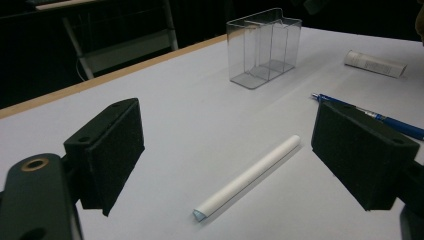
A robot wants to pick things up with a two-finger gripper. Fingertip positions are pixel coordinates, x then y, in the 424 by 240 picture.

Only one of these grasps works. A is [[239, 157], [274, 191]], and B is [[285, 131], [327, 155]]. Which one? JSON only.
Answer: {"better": "A", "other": "slips"}

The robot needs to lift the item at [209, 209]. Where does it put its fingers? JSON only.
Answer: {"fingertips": [[242, 166], [265, 185]]}

